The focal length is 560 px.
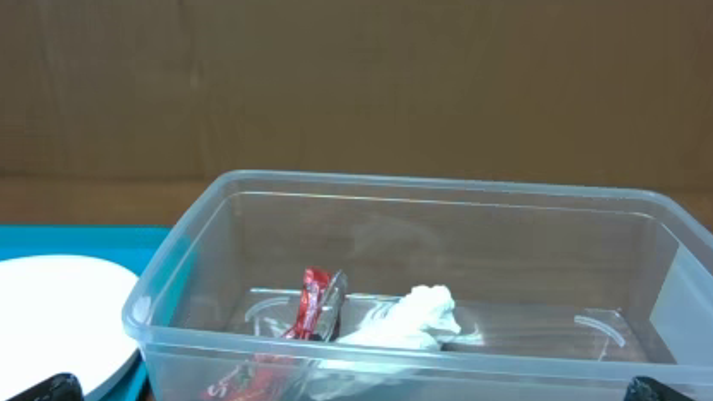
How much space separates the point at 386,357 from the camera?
0.242m

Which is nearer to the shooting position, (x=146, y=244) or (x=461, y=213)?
(x=461, y=213)

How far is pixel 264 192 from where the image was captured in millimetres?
406

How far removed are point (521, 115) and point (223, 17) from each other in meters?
0.335

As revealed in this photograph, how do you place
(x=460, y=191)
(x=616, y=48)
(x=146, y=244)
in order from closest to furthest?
(x=460, y=191), (x=146, y=244), (x=616, y=48)

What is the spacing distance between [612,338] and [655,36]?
34.9 cm

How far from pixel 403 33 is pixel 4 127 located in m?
0.454

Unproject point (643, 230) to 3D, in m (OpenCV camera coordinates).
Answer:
(0.203, 0.021, 0.395)

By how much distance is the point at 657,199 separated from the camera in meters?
0.387

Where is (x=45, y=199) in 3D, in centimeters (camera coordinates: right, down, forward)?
(-33.4, -0.1, 59.0)

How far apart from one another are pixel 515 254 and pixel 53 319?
0.340 meters

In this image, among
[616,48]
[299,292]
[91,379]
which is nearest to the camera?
[91,379]

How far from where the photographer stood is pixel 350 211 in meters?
0.414

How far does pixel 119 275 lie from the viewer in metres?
0.419

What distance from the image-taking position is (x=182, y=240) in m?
0.320

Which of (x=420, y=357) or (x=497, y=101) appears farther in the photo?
(x=497, y=101)

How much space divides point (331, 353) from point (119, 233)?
323 mm

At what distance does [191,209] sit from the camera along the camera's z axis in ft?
1.148

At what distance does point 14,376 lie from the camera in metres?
0.341

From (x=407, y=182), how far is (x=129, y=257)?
25.0cm

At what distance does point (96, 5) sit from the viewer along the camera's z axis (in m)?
0.556

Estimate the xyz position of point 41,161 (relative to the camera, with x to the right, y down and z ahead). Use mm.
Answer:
(-362, -44, 631)

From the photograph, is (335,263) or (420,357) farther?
(335,263)
